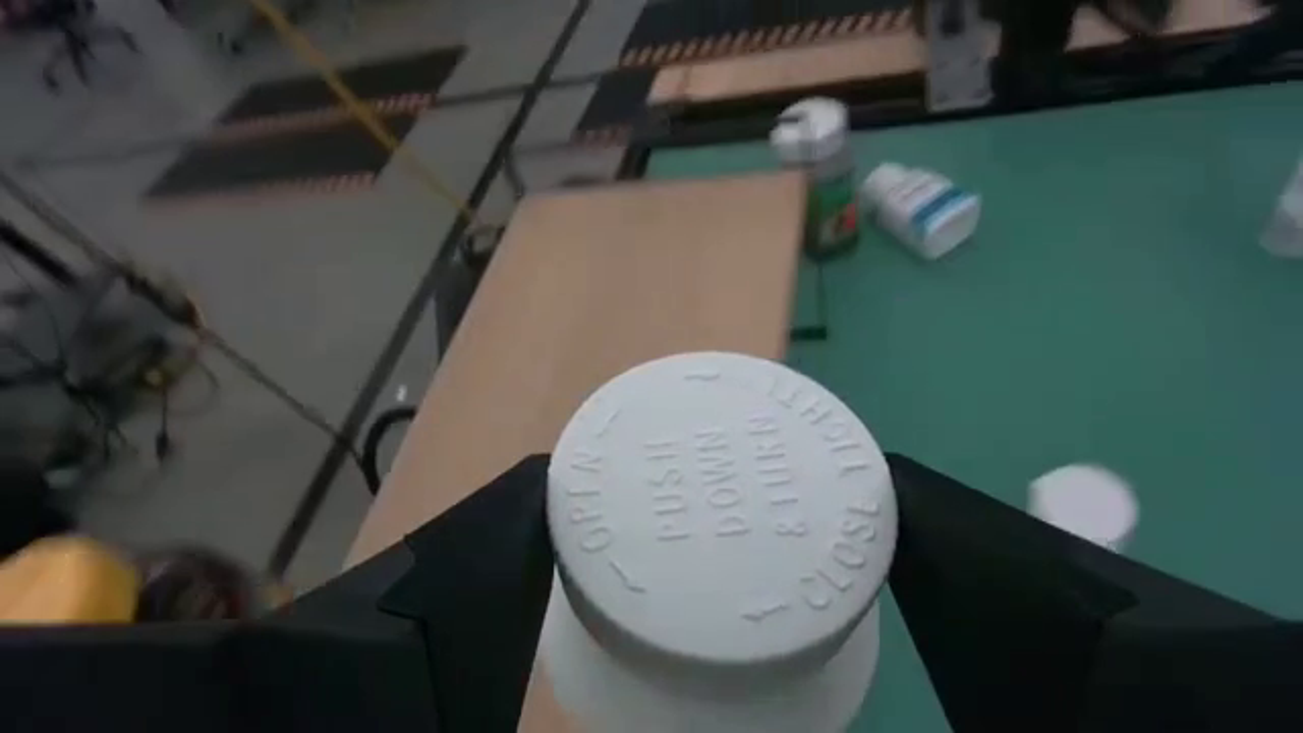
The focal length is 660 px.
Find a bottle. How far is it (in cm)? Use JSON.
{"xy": [807, 135], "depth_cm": 46.0}
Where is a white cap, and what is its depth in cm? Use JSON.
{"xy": [721, 499], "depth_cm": 9.0}
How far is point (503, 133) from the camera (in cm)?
251.1
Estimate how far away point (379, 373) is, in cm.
189.8
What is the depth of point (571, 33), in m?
2.876
